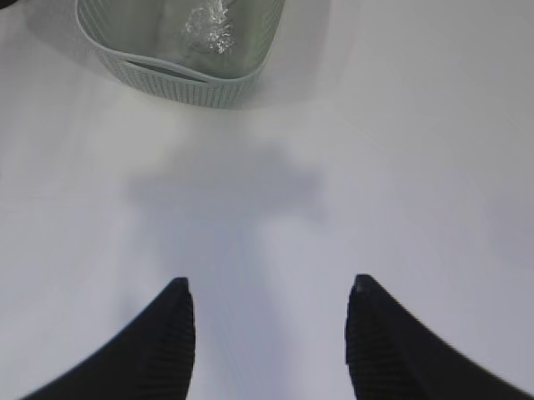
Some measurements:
### fingers -> the basket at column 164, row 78: lateral, vertical, depth in cm? Answer in a sentence.
To bring the fingertips to the basket, the gripper must move 7.6 cm left, 1.4 cm up and 25.4 cm forward.

